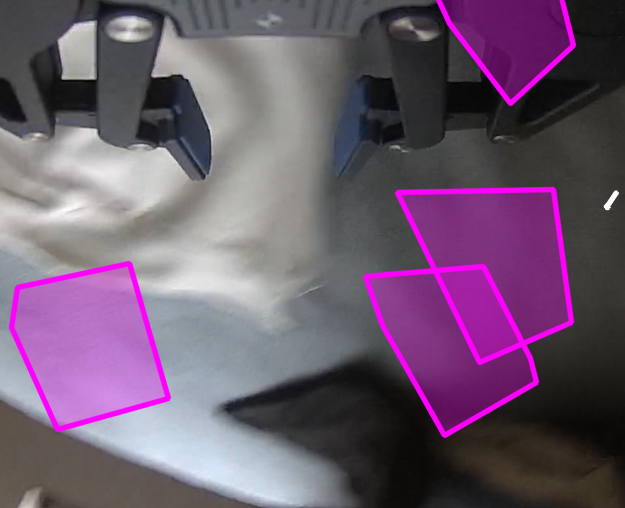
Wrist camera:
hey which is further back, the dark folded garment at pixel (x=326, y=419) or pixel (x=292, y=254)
The dark folded garment at pixel (x=326, y=419) is the more distant one.

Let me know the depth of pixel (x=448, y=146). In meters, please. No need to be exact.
Around 0.19 meters.

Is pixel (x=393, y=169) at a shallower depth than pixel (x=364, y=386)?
yes

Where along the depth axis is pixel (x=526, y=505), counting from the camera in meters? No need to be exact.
The camera is 0.27 meters from pixel (x=526, y=505).

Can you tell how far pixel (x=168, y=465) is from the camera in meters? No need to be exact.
Looks like 0.79 meters.

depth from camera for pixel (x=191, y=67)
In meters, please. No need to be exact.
The camera is 0.18 meters from pixel (x=191, y=67).

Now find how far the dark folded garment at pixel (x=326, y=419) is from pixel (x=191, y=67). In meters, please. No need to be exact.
Best guess: 0.31 meters.

